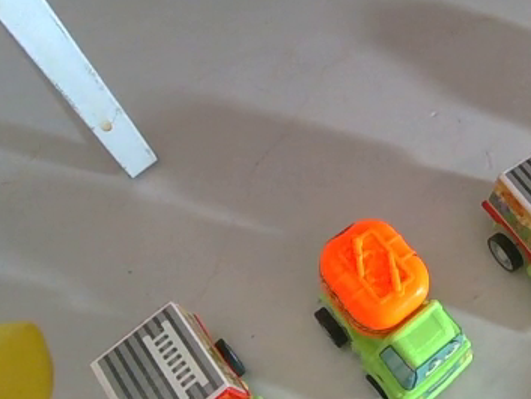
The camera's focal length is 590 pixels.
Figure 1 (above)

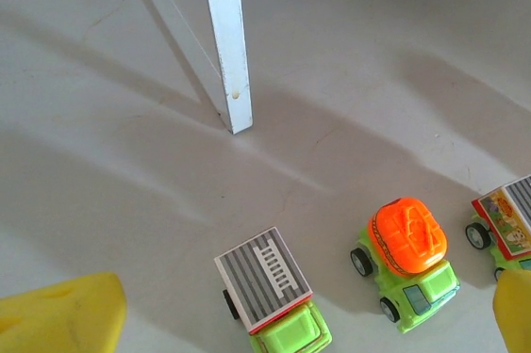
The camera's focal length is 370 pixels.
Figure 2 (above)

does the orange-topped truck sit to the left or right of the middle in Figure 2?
Right.
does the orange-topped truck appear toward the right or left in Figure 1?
Right.
